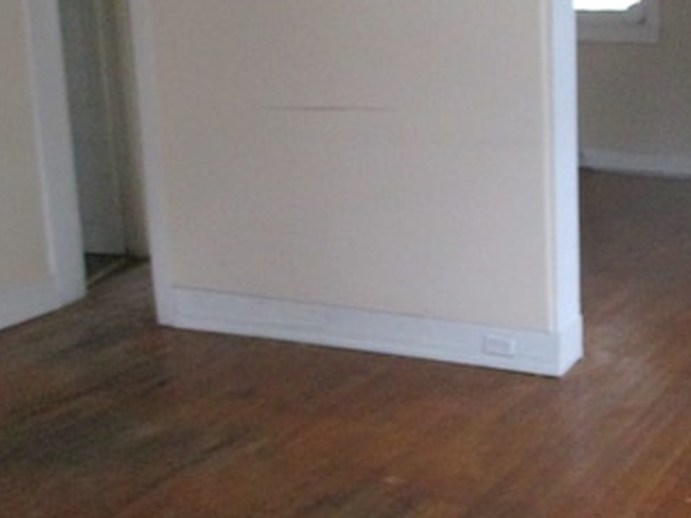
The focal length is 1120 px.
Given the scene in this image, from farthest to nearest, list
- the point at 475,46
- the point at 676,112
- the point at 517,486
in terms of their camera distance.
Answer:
1. the point at 676,112
2. the point at 475,46
3. the point at 517,486

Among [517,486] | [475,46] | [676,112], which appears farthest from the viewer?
[676,112]

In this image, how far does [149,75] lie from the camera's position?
4.87 meters

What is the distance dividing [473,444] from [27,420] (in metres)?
1.61

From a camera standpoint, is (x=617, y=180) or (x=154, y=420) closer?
(x=154, y=420)

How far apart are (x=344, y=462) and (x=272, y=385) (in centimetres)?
77

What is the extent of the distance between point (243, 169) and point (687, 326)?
6.46 ft

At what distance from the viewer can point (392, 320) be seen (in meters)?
4.46

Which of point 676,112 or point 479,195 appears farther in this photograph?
point 676,112

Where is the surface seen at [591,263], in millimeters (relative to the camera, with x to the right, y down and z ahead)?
(1257, 24, 5636)

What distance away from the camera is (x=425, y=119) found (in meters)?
4.19

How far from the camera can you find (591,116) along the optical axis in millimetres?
8040

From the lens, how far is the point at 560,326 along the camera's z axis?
4105 millimetres

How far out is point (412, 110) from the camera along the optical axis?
4212 mm

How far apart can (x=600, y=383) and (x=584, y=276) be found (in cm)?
145

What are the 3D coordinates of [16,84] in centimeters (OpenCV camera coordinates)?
(-147, -79, 519)

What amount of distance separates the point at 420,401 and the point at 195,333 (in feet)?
4.36

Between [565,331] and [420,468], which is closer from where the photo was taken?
[420,468]

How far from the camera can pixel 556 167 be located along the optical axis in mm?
4002

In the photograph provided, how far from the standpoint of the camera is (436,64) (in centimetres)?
411

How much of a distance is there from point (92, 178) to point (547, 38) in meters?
3.22

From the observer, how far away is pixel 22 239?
530 centimetres

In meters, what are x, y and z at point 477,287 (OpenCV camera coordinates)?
(0.50, 0.11, 4.22)
